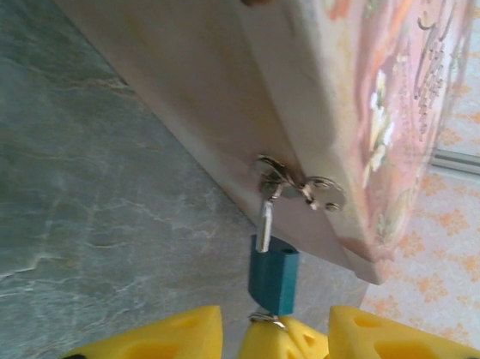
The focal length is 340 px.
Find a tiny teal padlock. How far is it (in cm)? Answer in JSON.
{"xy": [274, 278], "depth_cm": 12.5}
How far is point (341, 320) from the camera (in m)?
0.080
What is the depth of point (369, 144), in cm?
10.8
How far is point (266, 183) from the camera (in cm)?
12.3
